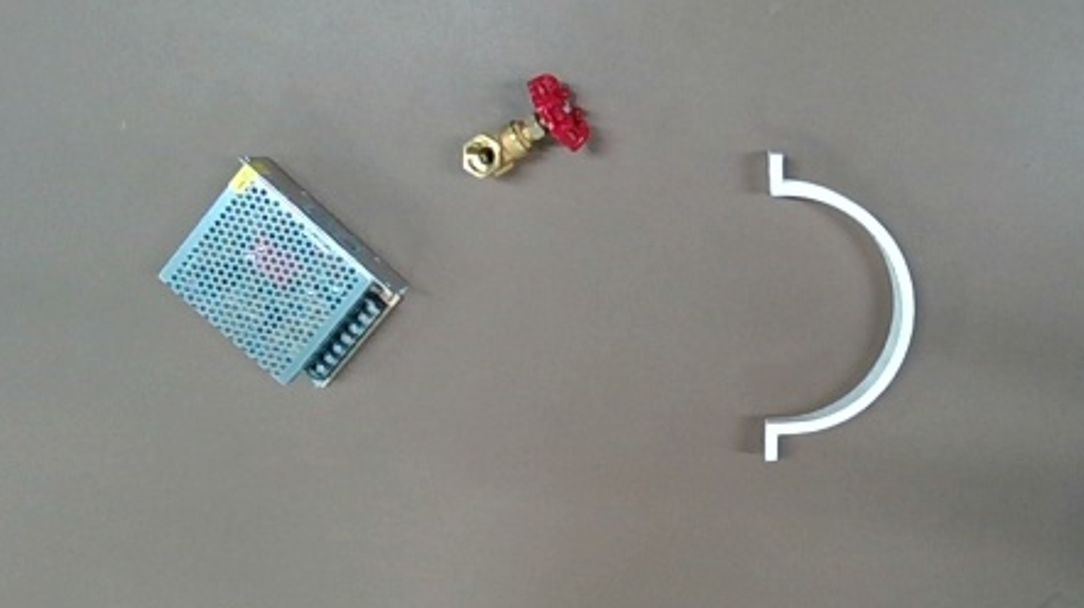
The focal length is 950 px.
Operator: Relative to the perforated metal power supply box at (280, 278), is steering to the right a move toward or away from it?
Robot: away from
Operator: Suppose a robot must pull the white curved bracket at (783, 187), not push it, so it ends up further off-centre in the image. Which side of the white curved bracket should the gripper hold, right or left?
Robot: right
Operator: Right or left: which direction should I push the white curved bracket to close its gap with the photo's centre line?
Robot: left
